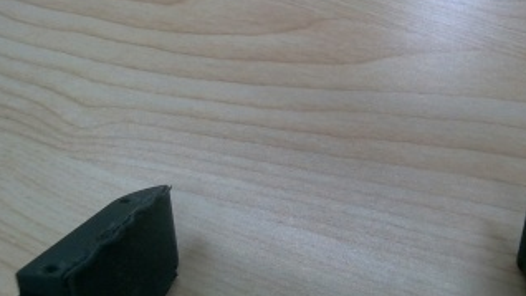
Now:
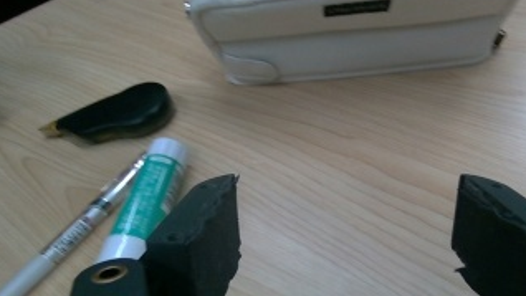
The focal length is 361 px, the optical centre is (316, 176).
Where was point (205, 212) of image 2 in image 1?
on the gripper
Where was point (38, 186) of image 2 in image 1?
out of view
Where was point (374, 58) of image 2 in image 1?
out of view
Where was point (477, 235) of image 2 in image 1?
on the gripper
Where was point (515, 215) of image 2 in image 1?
on the gripper
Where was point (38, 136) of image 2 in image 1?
out of view
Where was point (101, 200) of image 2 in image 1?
out of view
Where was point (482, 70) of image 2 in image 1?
out of view
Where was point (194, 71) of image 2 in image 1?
out of view
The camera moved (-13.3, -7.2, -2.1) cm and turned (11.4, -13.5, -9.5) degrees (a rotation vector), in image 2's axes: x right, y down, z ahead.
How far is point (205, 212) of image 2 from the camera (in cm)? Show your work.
Same point in image 1: it moves with the camera, so can't triangulate
Estimated depth ~ 8.0 cm
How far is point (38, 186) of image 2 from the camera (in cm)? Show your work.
Same point in image 1: out of view, so can't triangulate
Estimated depth ~ 24.6 cm
